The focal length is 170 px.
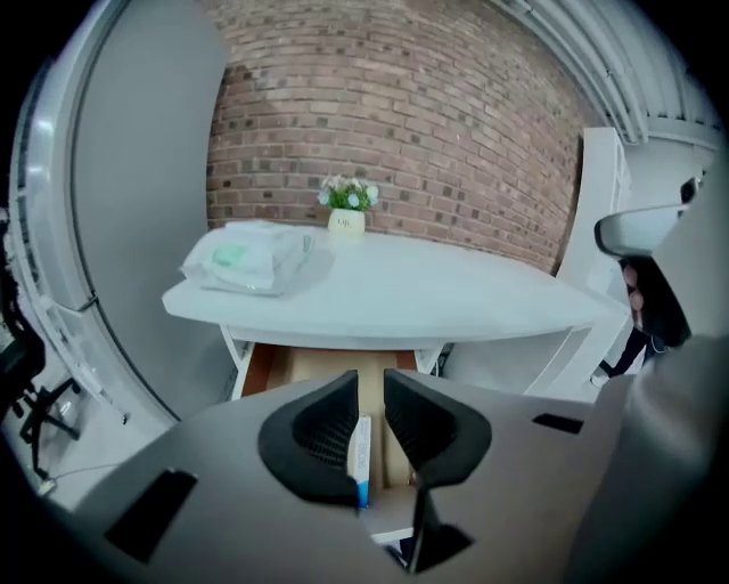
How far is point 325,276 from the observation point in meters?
0.208

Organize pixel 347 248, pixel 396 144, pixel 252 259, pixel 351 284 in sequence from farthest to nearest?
1. pixel 396 144
2. pixel 347 248
3. pixel 351 284
4. pixel 252 259

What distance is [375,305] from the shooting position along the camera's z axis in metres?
0.169

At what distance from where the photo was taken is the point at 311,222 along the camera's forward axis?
63.4 cm

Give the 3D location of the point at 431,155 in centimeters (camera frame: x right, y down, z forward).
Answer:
(26.2, -54.2, 56.5)

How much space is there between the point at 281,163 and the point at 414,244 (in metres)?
0.568

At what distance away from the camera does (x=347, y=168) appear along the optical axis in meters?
0.559

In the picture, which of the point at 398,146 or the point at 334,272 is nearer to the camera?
the point at 334,272

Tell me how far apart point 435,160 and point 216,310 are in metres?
0.821

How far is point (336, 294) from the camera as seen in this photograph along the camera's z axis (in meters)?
0.175

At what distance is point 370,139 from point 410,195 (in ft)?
0.872

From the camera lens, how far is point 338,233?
1.692 feet

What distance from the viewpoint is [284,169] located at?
524mm

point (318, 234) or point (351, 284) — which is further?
point (318, 234)

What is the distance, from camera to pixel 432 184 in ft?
2.036

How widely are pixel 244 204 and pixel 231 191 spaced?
0.261 feet

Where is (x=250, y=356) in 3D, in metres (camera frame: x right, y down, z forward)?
(-0.181, 0.104, 0.229)

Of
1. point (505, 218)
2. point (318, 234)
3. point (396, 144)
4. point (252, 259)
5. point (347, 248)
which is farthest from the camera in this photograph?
point (505, 218)

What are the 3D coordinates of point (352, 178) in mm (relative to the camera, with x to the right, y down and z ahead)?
(-50, -419, 579)

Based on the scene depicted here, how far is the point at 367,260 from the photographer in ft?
0.961

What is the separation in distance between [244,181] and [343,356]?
0.718 metres

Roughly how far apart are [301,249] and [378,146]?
61.3cm

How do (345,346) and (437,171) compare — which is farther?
(437,171)
